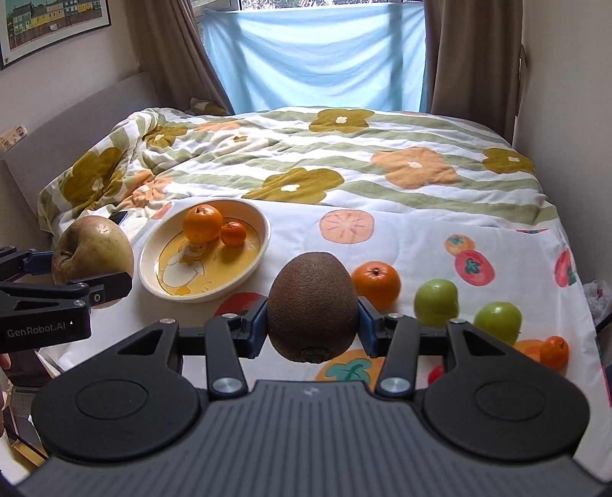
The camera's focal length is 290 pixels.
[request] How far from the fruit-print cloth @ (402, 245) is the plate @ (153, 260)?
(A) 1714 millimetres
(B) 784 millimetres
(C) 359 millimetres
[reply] (C)
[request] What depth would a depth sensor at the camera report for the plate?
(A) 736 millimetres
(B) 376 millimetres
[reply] (B)
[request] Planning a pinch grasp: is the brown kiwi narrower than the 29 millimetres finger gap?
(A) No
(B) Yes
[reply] (A)
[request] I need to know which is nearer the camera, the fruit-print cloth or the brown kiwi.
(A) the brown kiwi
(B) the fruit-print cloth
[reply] (A)
